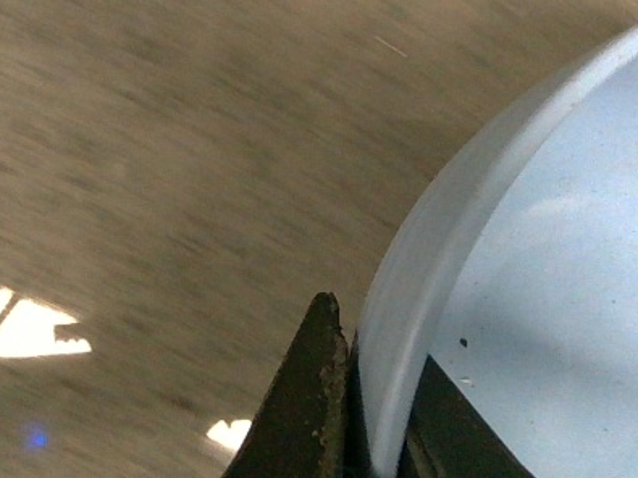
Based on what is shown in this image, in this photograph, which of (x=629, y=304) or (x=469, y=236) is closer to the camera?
(x=469, y=236)

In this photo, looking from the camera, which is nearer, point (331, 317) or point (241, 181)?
point (331, 317)

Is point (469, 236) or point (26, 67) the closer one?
point (469, 236)

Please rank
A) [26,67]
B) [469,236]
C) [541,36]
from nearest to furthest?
1. [469,236]
2. [26,67]
3. [541,36]

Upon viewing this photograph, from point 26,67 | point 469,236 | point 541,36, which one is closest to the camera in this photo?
point 469,236

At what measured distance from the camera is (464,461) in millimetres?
69

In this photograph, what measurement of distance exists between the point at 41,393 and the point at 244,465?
8.1 cm

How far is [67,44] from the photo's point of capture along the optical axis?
13.2 centimetres

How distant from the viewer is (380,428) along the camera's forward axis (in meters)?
0.073

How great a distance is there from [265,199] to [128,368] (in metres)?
0.047

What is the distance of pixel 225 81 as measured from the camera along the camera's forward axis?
0.141 m

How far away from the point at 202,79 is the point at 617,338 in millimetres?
105

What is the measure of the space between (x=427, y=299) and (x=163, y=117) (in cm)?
8.6

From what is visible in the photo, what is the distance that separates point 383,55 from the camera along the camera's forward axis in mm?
152

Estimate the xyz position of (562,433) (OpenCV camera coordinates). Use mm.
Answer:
(50, 40, 137)

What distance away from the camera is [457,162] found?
3.48 inches

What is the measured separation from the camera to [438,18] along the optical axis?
157 mm

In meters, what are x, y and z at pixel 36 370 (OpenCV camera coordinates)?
(-0.058, 0.027, 0.130)

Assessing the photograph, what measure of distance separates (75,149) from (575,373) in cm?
11.4

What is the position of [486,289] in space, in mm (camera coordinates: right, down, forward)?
(33, 10, 131)

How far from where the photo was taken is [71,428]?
0.132 meters

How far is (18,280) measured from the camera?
0.129 meters

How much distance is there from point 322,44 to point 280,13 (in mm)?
12
